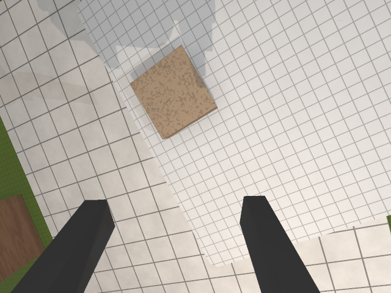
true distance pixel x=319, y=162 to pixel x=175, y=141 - 0.224 m
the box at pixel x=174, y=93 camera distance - 0.238 m
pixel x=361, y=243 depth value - 0.248 m
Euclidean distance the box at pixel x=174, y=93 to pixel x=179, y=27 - 0.109 m
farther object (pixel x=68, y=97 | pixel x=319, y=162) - pixel x=68, y=97
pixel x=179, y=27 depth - 0.253 m
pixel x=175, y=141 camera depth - 0.279 m
